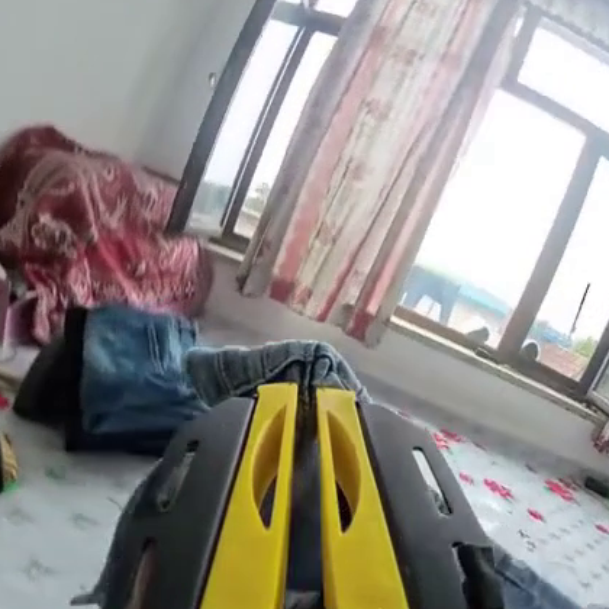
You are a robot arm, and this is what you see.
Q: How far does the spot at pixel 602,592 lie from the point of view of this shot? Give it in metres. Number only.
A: 0.94
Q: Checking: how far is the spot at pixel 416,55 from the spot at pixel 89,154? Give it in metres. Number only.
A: 1.85
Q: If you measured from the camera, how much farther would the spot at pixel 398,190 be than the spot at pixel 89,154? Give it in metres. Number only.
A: 0.56
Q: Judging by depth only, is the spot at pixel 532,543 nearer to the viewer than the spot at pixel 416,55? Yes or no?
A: yes
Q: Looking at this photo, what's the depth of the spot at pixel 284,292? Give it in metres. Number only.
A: 2.38
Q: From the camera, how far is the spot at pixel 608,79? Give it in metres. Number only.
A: 2.27
